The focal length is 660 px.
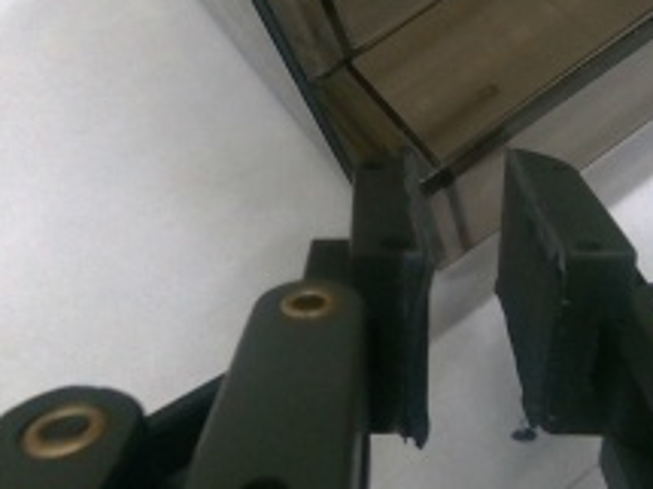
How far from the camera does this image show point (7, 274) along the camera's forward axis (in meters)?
0.15

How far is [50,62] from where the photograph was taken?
18.1 centimetres

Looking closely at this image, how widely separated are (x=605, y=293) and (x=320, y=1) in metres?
0.05

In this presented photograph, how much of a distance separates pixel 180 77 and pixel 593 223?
11.6 cm

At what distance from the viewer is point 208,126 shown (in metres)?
0.16

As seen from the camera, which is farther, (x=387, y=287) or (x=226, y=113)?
(x=226, y=113)

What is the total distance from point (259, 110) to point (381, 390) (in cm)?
8.8

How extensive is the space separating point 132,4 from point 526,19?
0.340 feet

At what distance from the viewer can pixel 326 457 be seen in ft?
0.18

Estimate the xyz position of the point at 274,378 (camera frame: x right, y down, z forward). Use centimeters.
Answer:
(-0.5, 1.3, 6.5)

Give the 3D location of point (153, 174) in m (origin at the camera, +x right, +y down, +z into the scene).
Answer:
(-0.038, -0.015, 0.154)

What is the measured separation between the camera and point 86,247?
151mm

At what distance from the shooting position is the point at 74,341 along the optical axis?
0.14 m

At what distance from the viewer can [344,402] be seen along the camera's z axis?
6.2 cm

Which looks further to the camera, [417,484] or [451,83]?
[451,83]

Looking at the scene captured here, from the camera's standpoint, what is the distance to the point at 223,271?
0.451 feet

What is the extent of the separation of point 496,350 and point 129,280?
7.7 centimetres

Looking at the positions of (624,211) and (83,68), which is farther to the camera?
(83,68)

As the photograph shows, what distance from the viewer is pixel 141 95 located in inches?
6.56

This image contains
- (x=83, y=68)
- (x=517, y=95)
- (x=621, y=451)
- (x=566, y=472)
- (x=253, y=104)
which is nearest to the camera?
(x=621, y=451)

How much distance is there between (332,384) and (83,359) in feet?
0.29

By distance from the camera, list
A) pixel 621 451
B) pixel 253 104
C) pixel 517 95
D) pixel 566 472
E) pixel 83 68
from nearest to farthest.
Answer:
pixel 621 451 → pixel 566 472 → pixel 517 95 → pixel 253 104 → pixel 83 68

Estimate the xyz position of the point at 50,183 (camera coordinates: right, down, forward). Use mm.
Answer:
(-63, -14, 162)
